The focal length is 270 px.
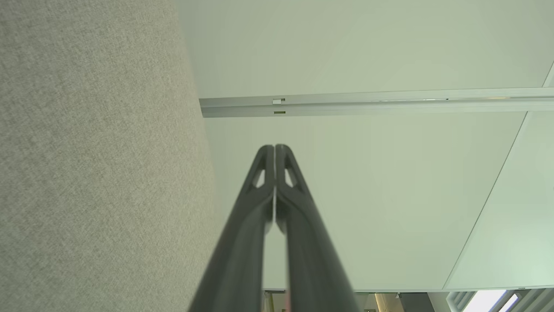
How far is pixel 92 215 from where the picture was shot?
0.619ft

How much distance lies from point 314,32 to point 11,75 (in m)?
0.64

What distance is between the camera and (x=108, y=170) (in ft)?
0.67

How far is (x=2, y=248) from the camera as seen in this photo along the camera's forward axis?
12.9 cm

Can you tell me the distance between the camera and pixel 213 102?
0.78 metres

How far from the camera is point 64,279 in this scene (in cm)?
16.7

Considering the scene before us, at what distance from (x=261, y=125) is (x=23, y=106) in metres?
0.70

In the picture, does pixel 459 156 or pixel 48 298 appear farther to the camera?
pixel 459 156

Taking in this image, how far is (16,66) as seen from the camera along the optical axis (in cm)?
12.8

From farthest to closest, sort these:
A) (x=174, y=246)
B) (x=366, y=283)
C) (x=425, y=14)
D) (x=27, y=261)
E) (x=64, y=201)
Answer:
(x=366, y=283) > (x=425, y=14) > (x=174, y=246) > (x=64, y=201) > (x=27, y=261)

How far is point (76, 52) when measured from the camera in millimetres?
166

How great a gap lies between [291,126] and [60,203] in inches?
27.51

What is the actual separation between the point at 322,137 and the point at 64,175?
0.73m

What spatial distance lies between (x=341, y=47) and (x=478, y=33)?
33.3cm

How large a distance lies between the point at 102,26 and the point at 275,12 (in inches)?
20.60

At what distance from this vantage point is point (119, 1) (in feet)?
0.68

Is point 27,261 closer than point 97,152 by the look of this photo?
Yes

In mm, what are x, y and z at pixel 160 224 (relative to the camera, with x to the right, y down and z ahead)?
(-124, 73, 283)

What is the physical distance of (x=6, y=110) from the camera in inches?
4.94

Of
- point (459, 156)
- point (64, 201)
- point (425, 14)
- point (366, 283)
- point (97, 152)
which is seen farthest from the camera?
point (366, 283)

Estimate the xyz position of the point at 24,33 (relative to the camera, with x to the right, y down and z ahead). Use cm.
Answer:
(-13.9, -6.7, 13.1)

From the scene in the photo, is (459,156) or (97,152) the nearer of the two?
(97,152)

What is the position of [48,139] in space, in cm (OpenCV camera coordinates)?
(-13.7, -0.9, 15.1)
